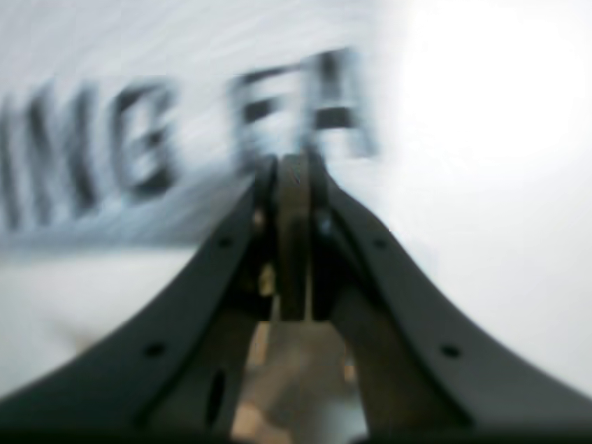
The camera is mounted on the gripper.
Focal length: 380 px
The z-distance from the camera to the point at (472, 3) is 5 in.
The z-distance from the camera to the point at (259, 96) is 6 in.
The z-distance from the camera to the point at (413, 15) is 5 in.
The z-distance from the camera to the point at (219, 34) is 6 in.
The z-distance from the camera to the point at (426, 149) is 5 in.
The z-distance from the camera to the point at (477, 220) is 5 in.
